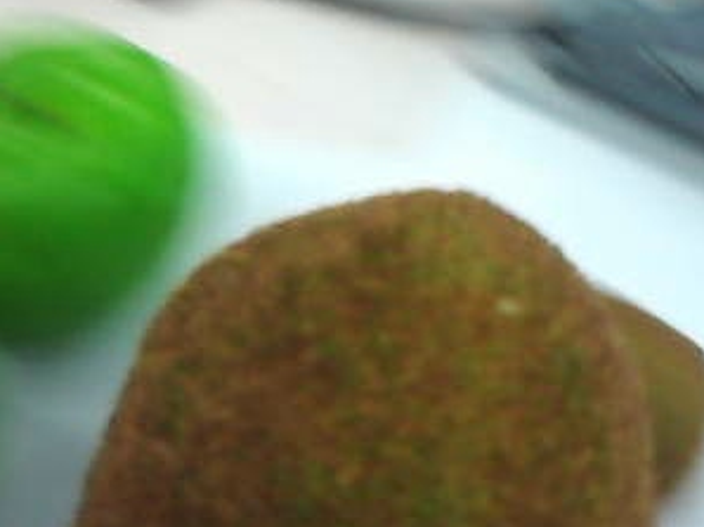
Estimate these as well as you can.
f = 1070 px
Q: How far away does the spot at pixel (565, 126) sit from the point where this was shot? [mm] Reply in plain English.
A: The depth of the spot at pixel (565, 126) is 377mm.
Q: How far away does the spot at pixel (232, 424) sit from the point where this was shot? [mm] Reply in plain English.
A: The depth of the spot at pixel (232, 424) is 81mm.
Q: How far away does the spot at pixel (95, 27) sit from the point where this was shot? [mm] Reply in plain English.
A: The depth of the spot at pixel (95, 27) is 380mm.
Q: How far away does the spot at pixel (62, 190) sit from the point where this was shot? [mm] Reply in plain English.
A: The depth of the spot at pixel (62, 190) is 243mm.
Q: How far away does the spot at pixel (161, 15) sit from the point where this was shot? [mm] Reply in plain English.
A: The depth of the spot at pixel (161, 15) is 389mm.
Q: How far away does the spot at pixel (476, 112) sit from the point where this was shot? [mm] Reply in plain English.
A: The depth of the spot at pixel (476, 112) is 376mm.
